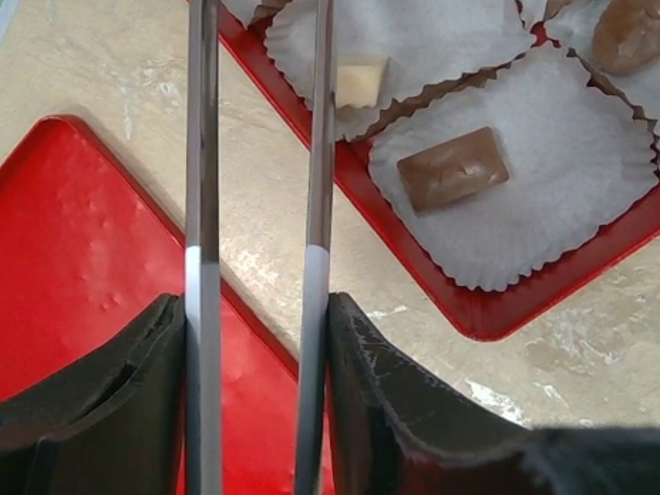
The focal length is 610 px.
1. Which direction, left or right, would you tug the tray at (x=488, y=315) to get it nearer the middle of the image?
left
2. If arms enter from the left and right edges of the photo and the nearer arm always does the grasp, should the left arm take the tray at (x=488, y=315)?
no
